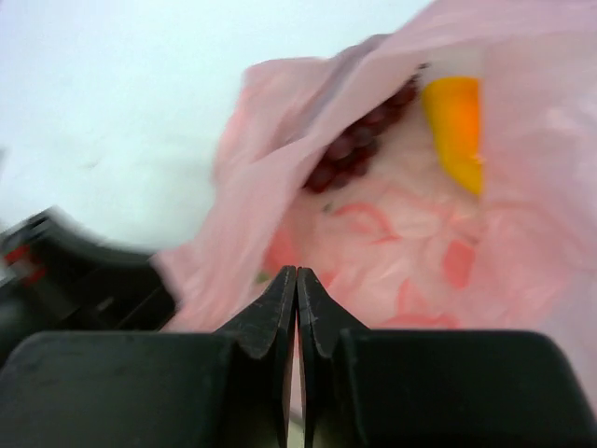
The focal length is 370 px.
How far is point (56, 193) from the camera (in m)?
0.422
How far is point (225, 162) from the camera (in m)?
0.371
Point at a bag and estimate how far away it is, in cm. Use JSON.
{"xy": [401, 233], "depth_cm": 30.8}
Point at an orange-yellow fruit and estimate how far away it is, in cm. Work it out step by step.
Location: (455, 131)
Endpoints: (449, 76), (453, 177)
Apparent size = √((453 − 449)² + (177 − 76)²) = 101 px
Actual size ≈ 9.1 cm
Depth = focal length × actual size ÷ apparent size = 370 × 9.1 ÷ 101 = 33.3 cm
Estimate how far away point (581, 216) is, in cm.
27.1
